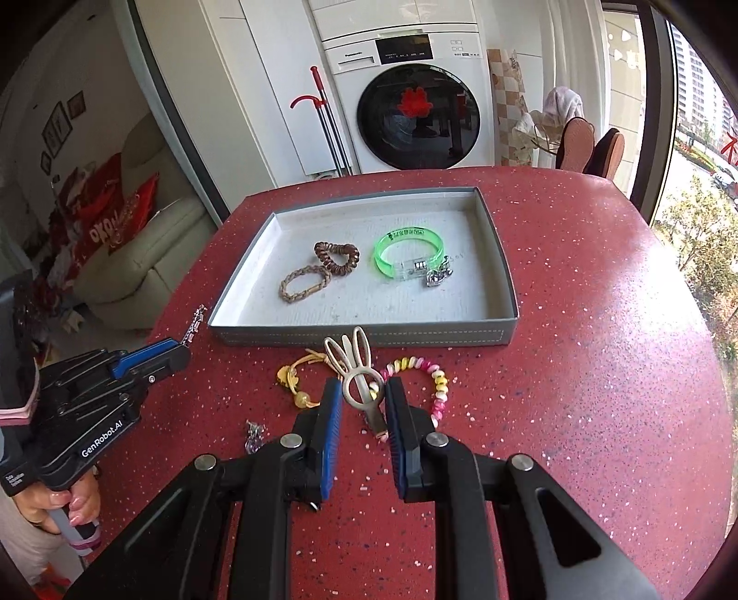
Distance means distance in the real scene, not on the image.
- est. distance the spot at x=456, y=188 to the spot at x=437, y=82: 86.7 cm.
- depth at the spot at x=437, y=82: 77.8 cm.
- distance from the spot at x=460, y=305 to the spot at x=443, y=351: 4.9 cm.
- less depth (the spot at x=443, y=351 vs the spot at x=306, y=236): The spot at x=443, y=351.
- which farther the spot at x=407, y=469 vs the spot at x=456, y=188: The spot at x=456, y=188.
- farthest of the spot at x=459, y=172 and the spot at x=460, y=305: The spot at x=459, y=172.
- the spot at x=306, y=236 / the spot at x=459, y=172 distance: 28.1 cm.
